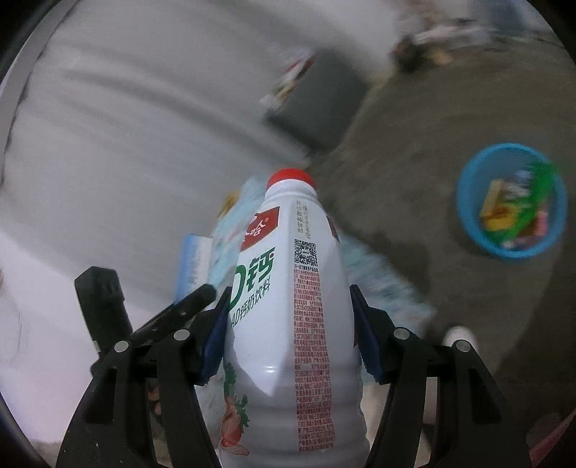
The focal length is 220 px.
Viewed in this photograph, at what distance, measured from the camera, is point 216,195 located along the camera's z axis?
122.0 cm

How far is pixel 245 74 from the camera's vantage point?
103.4 centimetres

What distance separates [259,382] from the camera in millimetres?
64

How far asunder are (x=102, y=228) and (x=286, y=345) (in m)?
1.424

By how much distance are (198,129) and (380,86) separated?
105.9 centimetres

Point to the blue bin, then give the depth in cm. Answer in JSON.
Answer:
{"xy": [468, 216], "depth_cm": 34.3}

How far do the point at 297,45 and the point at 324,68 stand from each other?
0.343m

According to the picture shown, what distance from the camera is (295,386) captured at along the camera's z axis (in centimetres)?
6.1

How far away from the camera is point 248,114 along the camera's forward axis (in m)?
1.136

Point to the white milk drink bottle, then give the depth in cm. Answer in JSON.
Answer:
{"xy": [288, 306], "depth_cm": 7.8}

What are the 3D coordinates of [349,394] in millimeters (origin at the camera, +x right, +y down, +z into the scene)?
(21, 59, 67)

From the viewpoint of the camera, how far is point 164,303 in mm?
1308

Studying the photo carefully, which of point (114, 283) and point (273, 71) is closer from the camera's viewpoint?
point (114, 283)

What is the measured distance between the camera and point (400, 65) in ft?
2.668

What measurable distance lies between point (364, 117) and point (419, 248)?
0.809 meters

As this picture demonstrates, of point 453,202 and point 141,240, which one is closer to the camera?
point 453,202

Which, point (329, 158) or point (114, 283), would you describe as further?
point (329, 158)

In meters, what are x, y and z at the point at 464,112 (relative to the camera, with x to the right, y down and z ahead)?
(0.637, -0.464, 0.543)

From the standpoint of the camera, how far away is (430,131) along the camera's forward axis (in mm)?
670
